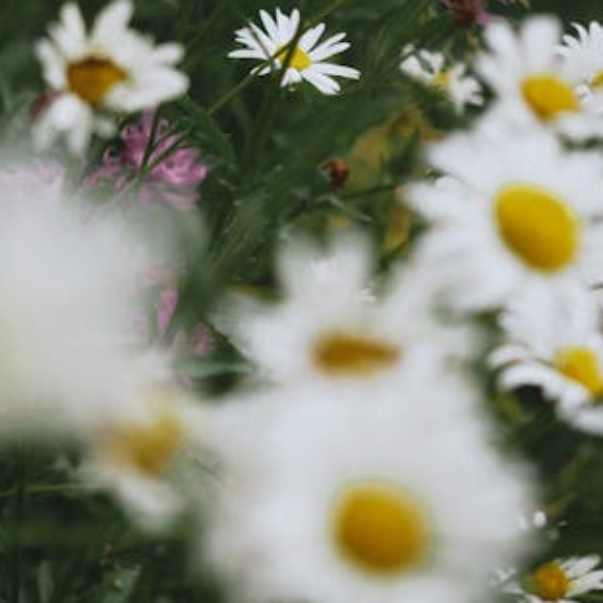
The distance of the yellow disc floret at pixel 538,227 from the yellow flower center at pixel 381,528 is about 7.8 cm.
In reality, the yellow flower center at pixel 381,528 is 1.8 cm wide.
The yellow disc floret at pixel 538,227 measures 2.0 cm across.
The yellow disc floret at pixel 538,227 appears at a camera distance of 41.1 cm.
